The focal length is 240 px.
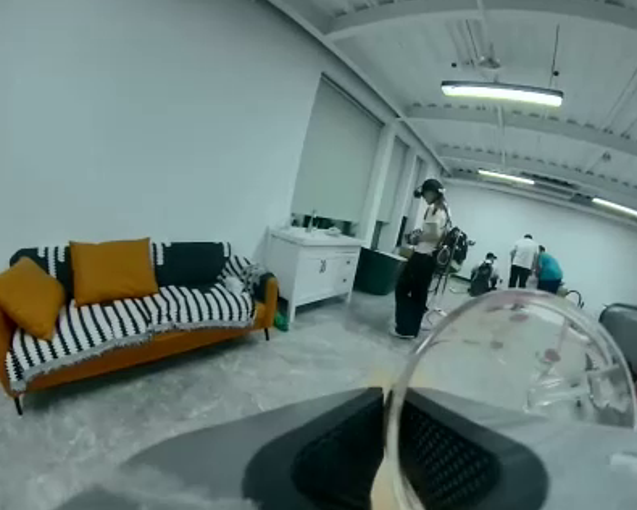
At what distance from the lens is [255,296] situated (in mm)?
1739

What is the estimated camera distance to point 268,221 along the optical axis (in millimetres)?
2328

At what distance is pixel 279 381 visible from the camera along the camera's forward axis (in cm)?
143.8

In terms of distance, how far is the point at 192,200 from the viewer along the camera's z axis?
179.2cm

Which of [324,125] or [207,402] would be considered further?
[324,125]

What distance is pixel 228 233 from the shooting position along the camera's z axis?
2.071m

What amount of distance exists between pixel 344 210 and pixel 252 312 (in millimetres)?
2090

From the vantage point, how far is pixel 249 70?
1.728m

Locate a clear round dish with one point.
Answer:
[542, 359]

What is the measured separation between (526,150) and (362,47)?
2.960m

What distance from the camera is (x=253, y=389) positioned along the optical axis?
1339mm

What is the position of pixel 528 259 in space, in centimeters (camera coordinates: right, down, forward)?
(371.9, 5.3, 333.2)

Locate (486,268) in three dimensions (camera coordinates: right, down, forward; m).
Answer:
(3.075, 0.249, 3.795)

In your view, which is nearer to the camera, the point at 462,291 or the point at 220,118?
the point at 220,118

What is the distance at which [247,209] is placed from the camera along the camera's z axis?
2.140 m

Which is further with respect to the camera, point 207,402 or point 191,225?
point 191,225

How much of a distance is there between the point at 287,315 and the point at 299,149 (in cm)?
157.9

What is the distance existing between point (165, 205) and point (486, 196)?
5.078m
